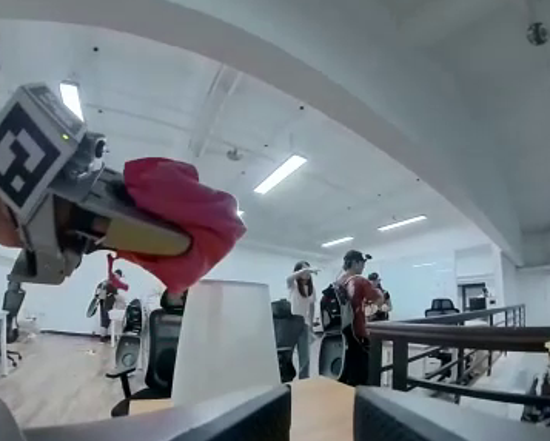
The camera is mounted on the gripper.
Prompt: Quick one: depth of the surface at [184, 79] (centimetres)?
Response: About 250.2cm from the camera.

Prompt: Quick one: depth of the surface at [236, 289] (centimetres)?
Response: About 28.5cm from the camera.

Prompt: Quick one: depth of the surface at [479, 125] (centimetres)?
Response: About 241.2cm from the camera.

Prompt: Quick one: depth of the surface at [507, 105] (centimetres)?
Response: About 197.3cm from the camera.

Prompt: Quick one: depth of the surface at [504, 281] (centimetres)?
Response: About 313.1cm from the camera.

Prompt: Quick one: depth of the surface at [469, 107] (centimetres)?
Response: About 224.1cm from the camera.

